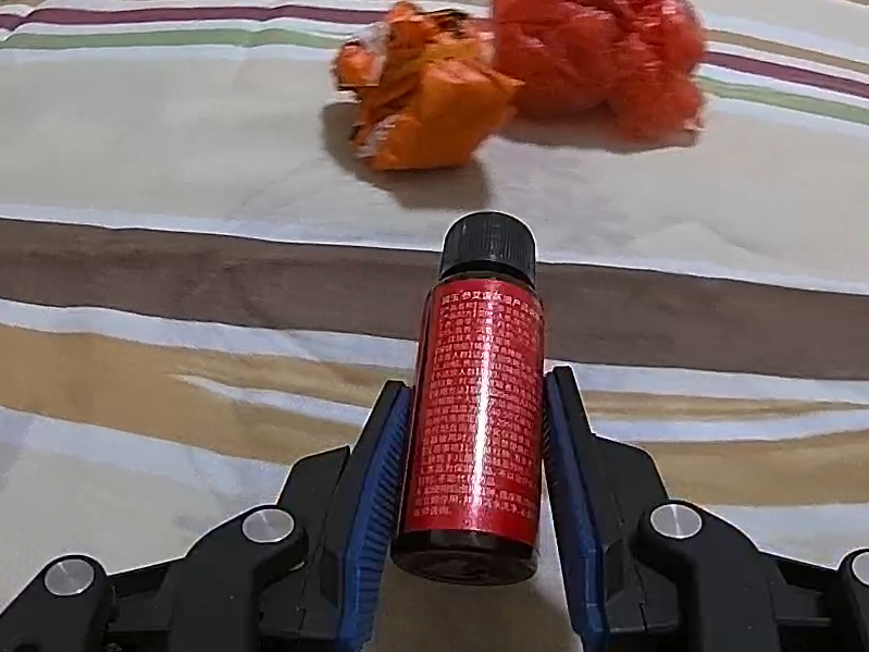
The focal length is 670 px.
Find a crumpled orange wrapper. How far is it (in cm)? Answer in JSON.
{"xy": [419, 96], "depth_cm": 17.7}
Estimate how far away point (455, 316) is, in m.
0.116
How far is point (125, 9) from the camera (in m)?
0.252
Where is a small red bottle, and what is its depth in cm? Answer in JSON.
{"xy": [475, 428], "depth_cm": 10.0}
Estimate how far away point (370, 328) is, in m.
0.157
